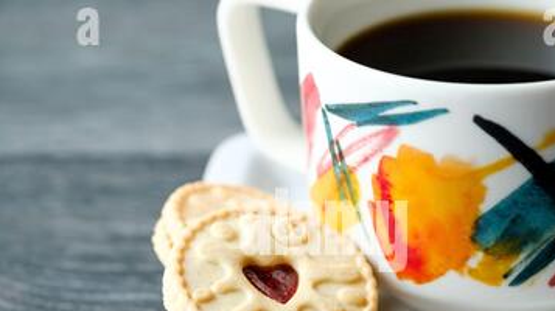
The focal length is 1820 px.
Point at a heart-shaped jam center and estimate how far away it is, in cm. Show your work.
Location: (274, 280)
Edge pixels: (243, 271), (296, 288)
Apparent span = sqrt((296 - 243)**2 + (288 - 271)**2) = 56 px
Actual span ~ 1.5 cm
Depth = focal length * actual span / apparent span = 1820 * 1.5 / 56 = 48.8 cm
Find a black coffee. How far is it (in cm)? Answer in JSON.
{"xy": [484, 48], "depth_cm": 54.4}
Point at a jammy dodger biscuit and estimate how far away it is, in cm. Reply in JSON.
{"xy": [272, 294], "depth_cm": 49.4}
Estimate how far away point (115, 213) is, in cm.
62.2
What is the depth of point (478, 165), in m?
0.480
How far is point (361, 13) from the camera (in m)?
0.541
